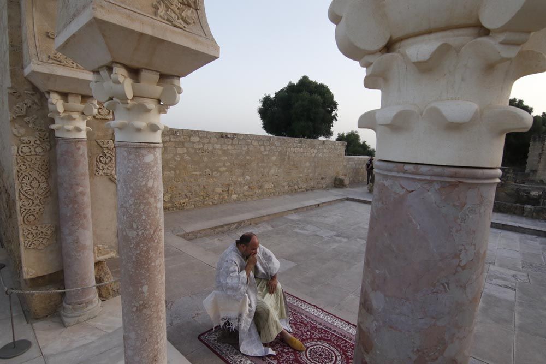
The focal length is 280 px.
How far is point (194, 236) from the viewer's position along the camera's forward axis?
5.93 metres

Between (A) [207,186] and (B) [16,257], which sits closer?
(B) [16,257]

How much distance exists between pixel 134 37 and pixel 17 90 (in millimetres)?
1993

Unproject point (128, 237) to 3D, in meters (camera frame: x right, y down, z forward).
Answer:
(-0.92, 0.36, 1.77)

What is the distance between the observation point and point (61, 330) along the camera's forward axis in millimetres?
2781

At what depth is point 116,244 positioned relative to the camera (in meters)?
3.53

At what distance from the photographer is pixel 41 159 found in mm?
2748

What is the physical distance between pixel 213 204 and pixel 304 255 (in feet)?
12.2

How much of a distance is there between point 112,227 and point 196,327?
5.35 ft

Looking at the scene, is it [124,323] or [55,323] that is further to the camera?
[55,323]

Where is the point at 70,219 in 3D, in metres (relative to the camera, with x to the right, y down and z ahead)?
(-2.05, 0.38, 2.81)

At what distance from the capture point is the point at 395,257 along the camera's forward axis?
95 cm

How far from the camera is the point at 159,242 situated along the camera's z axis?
1.89 m

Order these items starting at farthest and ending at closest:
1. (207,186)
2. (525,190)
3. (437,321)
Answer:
(525,190)
(207,186)
(437,321)

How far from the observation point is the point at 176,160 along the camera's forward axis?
279 inches

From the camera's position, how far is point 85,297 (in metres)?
2.94

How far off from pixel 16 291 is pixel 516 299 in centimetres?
597

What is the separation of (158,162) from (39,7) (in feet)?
6.91

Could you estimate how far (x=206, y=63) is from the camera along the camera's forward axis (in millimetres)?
1840

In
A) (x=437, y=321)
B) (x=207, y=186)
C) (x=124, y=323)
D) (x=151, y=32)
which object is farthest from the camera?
(x=207, y=186)

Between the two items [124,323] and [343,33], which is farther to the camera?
[124,323]

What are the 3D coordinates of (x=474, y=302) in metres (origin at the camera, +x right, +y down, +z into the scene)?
(0.68, 0.41, 0.93)

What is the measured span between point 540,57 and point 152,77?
1790 millimetres
